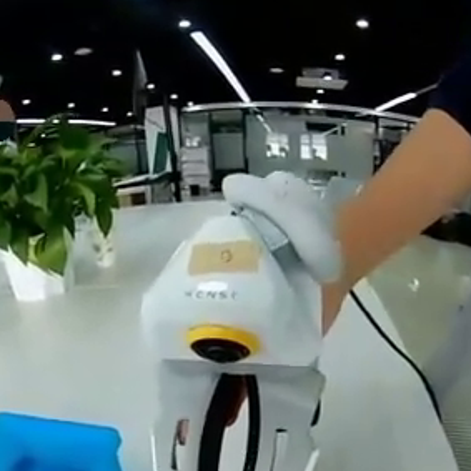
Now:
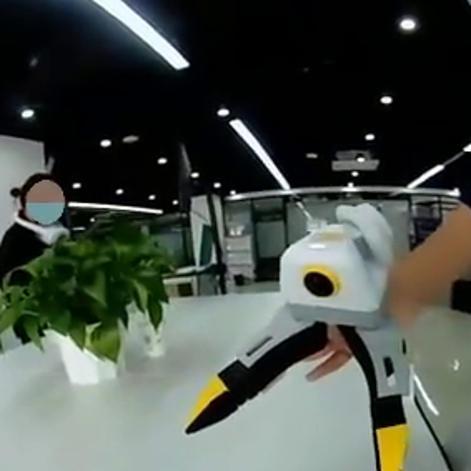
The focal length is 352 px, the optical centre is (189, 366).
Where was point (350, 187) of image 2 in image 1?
[314, 103]
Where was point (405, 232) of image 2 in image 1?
[369, 154]
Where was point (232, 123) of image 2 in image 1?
[192, 35]
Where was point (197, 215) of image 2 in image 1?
[151, 123]
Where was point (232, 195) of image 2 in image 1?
[189, 106]
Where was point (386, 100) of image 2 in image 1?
[362, 24]
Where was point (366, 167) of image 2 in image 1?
[333, 86]
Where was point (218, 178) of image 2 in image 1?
[175, 90]
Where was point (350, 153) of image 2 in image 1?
[317, 71]
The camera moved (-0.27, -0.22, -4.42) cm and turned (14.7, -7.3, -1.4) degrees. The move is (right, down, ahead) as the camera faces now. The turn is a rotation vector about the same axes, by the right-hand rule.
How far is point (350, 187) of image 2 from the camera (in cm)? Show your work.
Same point in image 1: (314, 103)
Lens distortion: too large to triangulate
Depth by eye ≈ 487.8 cm
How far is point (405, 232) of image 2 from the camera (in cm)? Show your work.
Same point in image 1: (369, 154)
Lens distortion: too large to triangulate
Depth by eye ≈ 475.6 cm
